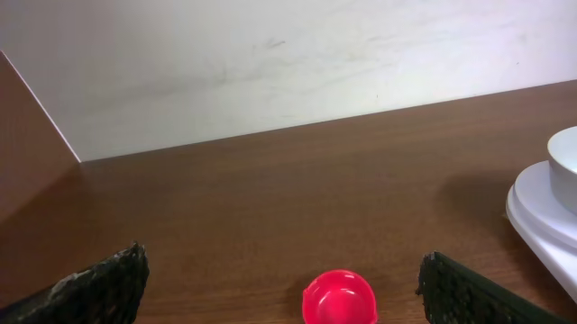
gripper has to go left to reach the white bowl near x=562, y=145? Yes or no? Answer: no
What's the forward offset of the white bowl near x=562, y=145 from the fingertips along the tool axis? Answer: Something like 17.7 cm.
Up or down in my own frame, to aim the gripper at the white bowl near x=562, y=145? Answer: It's down.
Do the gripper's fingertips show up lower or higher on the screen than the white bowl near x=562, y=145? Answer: The gripper's fingertips are lower in the image.
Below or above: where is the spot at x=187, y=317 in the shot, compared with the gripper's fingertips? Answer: The spot at x=187, y=317 appears below the gripper's fingertips in the shot.
